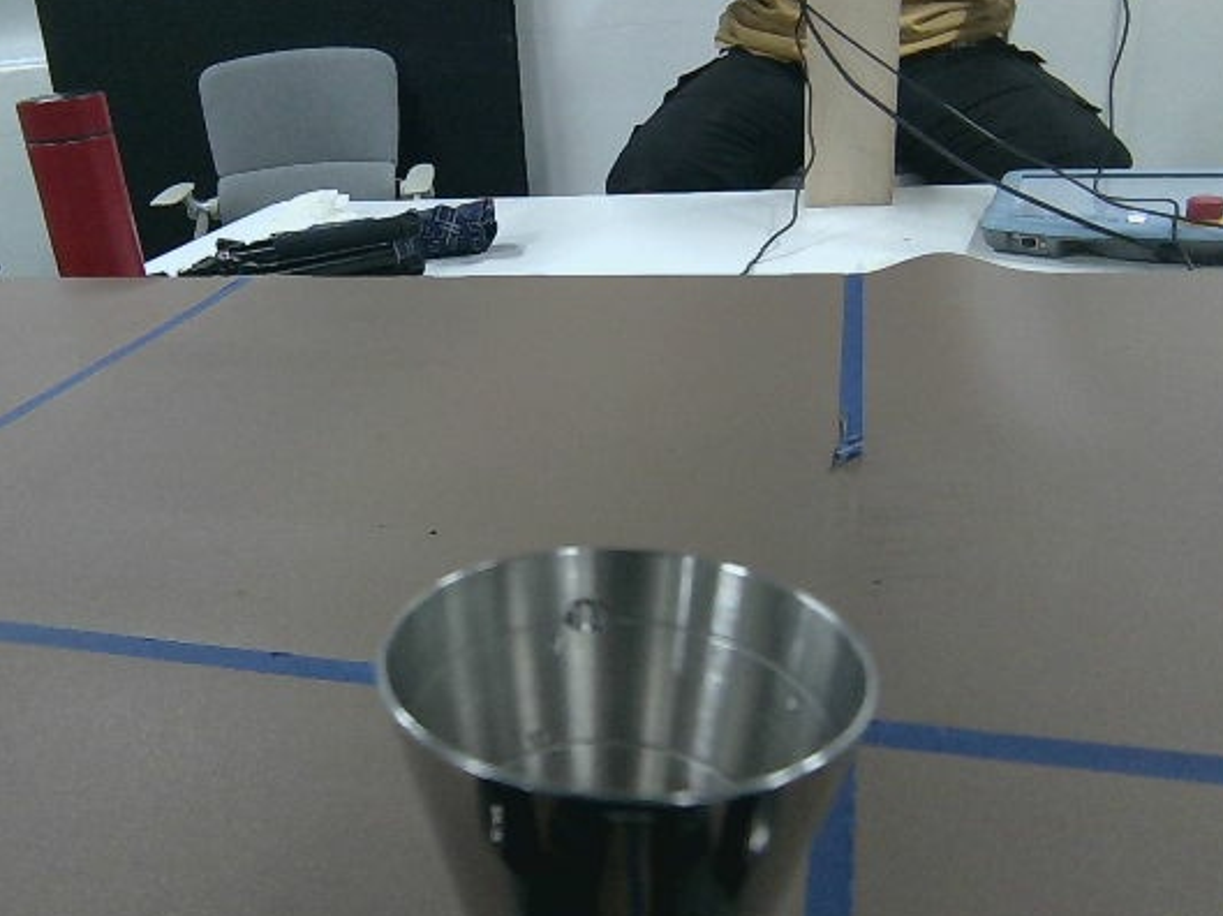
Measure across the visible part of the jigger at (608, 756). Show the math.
Physical size ~ 7.4 cm
Edges: (408, 756), (854, 756)
Size in the image = 854 - 408 = 446 px
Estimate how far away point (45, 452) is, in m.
0.493
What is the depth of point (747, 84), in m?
1.444
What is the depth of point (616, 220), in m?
1.224
